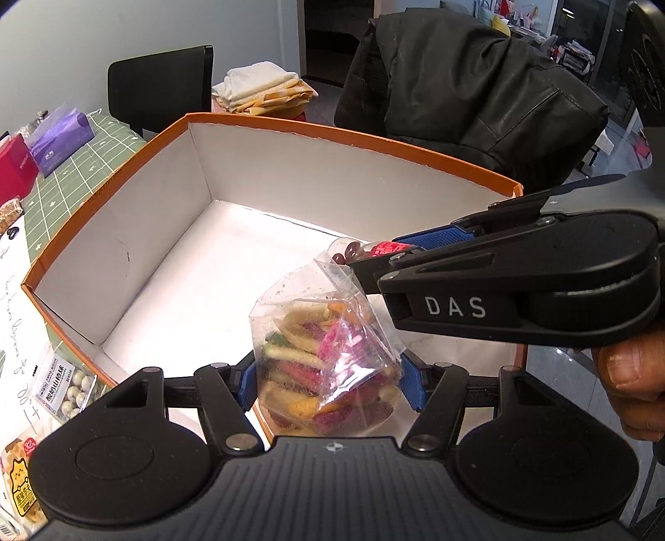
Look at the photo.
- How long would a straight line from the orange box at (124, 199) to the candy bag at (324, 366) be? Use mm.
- Approx. 221 millimeters
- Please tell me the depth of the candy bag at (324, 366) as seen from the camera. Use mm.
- Approx. 116 millimeters
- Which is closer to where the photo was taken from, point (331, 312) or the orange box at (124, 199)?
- Point (331, 312)
